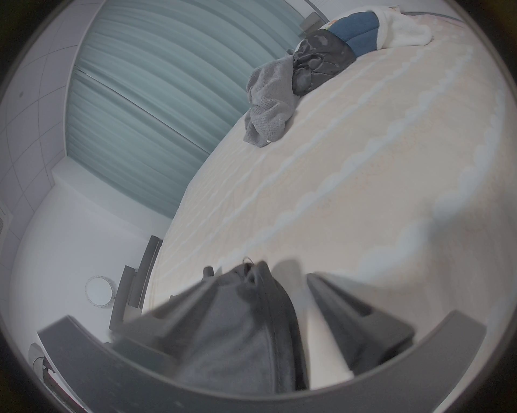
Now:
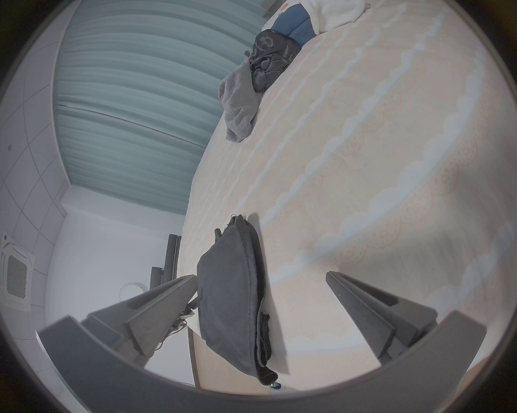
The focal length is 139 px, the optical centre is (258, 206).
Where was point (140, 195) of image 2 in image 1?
[131, 187]
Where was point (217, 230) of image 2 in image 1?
[209, 268]
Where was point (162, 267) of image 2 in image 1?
[136, 268]
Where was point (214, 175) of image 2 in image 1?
[216, 183]
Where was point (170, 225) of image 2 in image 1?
[155, 226]
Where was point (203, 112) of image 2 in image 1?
[216, 118]
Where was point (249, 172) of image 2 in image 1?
[280, 188]
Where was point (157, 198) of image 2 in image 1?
[148, 195]
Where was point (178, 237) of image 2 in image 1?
[160, 241]
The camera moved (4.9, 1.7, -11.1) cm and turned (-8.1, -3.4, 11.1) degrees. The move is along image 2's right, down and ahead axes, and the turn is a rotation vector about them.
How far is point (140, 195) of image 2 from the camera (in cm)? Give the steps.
In image 1: (131, 187)
Lens distortion: too large to triangulate
Depth by eye ≈ 200.1 cm
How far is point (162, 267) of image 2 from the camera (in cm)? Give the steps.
In image 1: (136, 268)
Lens distortion: too large to triangulate
Depth by eye ≈ 205.8 cm
